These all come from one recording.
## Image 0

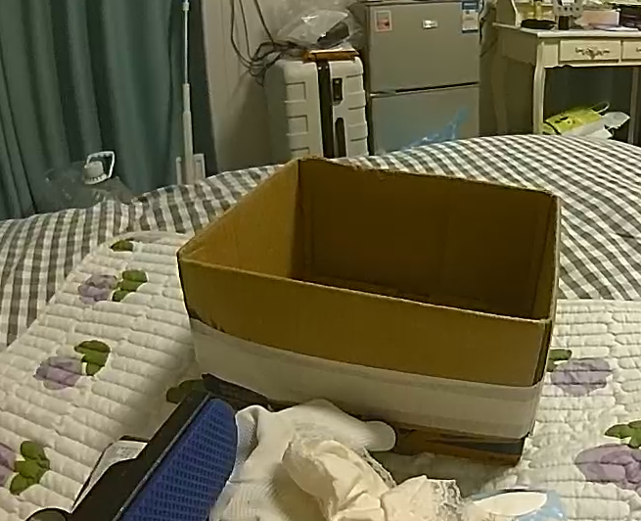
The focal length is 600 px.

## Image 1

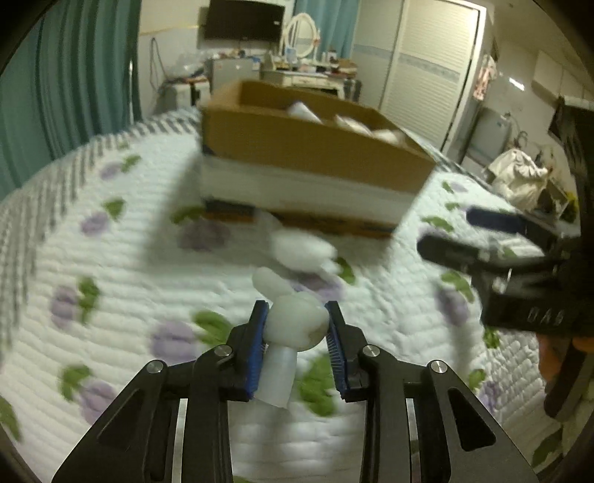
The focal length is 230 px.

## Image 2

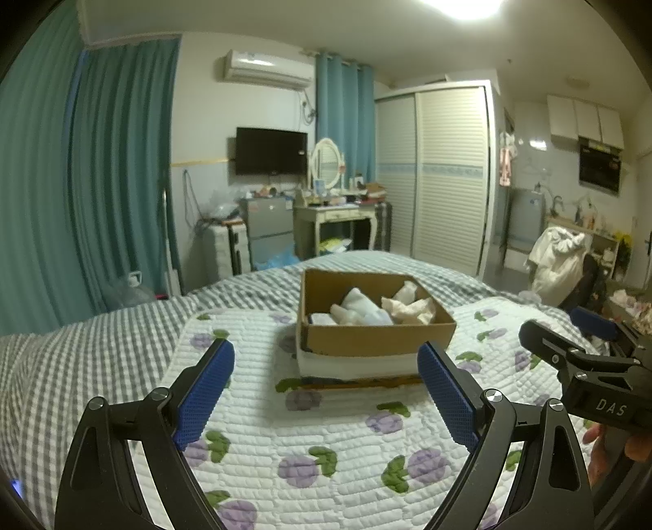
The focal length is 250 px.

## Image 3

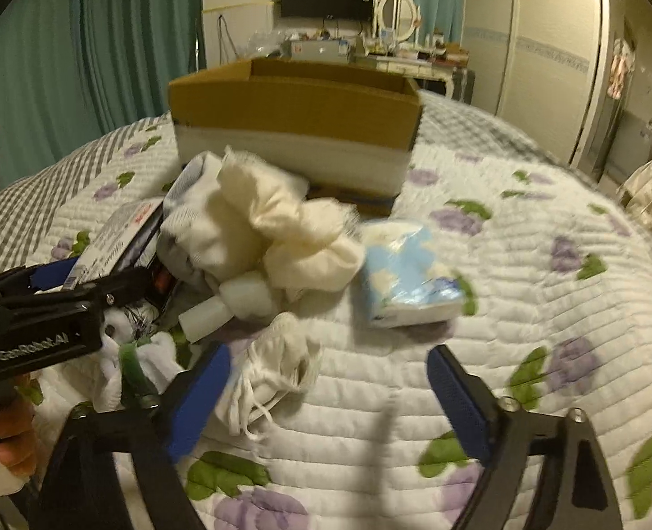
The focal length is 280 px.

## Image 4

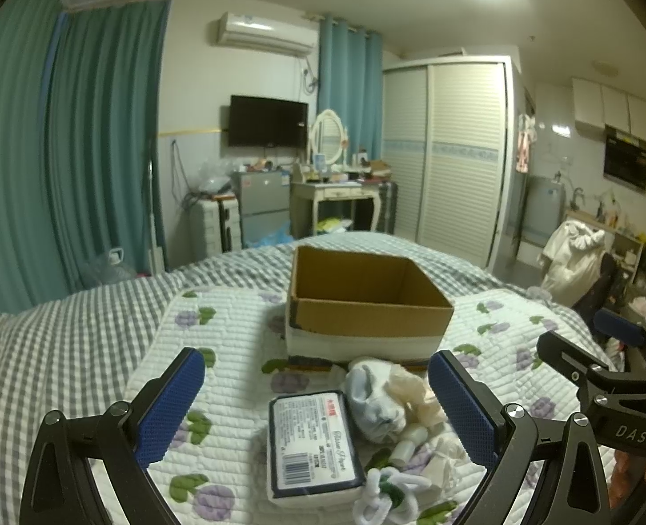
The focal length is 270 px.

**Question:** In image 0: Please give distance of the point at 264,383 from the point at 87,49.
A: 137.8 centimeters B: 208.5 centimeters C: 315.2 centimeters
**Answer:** B

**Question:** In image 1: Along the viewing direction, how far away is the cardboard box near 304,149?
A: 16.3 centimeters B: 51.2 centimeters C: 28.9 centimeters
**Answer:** A

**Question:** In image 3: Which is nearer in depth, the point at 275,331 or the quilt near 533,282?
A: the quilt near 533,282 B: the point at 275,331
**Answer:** B

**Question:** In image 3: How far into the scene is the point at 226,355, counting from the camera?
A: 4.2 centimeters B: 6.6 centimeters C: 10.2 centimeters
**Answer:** C

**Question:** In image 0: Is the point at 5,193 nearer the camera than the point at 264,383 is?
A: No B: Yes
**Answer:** A

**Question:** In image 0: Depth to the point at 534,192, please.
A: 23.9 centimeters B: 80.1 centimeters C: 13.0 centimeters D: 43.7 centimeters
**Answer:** D

